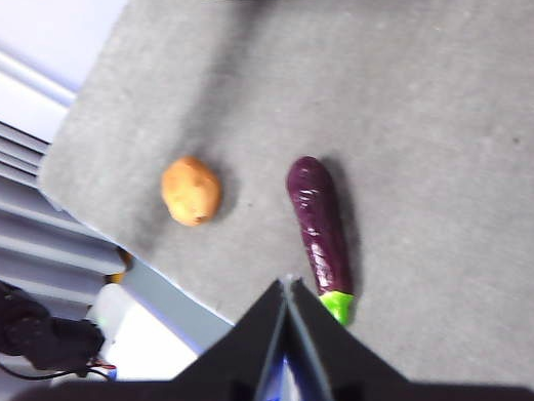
In which lateral direction, left or right, does the potato sit relative to the gripper? -> Left
Give the depth of the potato relative to the camera. -> About 51.0 cm
